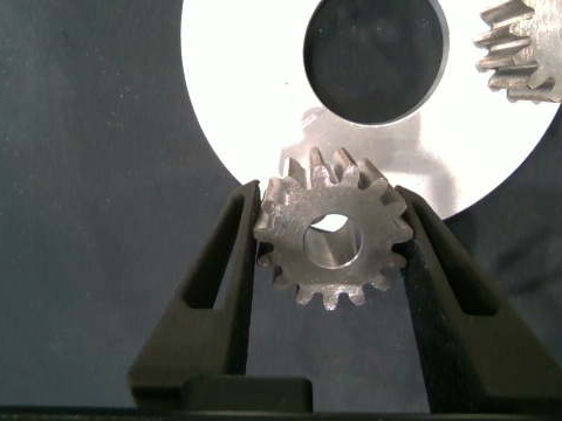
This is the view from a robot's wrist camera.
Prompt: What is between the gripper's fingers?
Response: A metal gear

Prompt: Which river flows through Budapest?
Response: The Danube flows through Budapest.

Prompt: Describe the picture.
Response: A black two-fingered gripper holds a grey metal gear over a dark surface, near a shiny pale disc with a round hole and another gear at the right edge.

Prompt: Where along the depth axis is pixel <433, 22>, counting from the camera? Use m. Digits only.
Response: 0.134

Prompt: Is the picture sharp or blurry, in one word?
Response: Sharp

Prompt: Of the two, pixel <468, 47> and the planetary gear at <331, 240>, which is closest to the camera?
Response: planetary gear at <331, 240>

